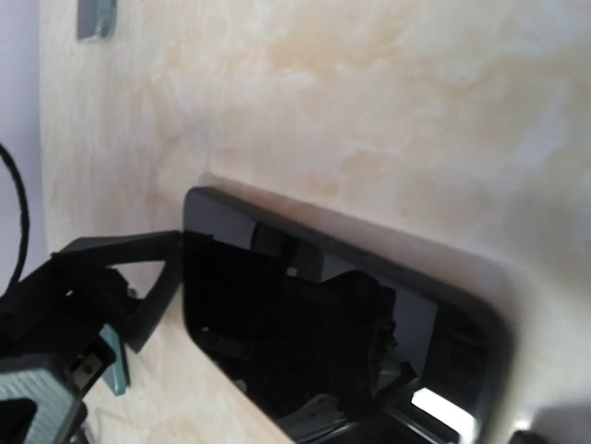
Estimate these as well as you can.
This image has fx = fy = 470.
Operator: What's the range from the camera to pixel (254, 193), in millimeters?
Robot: about 167 millimeters
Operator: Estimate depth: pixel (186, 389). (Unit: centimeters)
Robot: about 24.3 centimeters
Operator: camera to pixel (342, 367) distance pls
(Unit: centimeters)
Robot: about 12.7 centimeters
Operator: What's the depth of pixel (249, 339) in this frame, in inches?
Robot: about 6.6 inches
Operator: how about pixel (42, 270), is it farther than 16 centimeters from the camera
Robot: yep
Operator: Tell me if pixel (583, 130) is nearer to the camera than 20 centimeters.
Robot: yep
